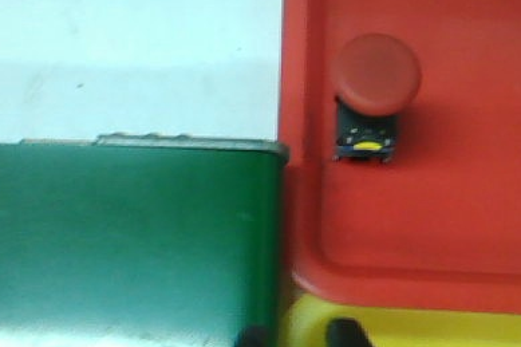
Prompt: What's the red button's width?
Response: 3.7 centimeters

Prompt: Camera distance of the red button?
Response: 28.6 centimeters

